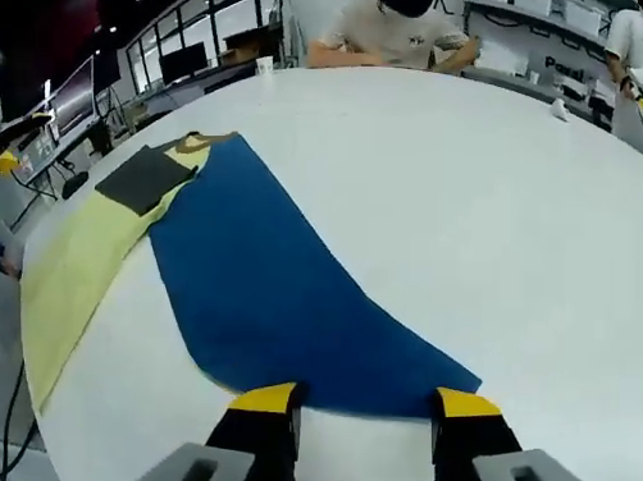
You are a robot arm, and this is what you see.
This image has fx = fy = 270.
Q: So how far away from us is pixel (288,137) in this picture? I need it in millimeters.
A: 353 mm
Q: What's the camera's distance to pixel (327,60)? I need it in millimeters.
A: 880 mm
Q: Less than 400 mm between the lens and pixel (479,200)? (Y/N)
A: Y
Q: With pixel (183,236) as zero, what's the depth of pixel (359,137)? I need it in millimeters.
A: 101 mm
Q: What's the distance from my viewpoint to pixel (405,344)? I need it in millimeters.
A: 128 mm
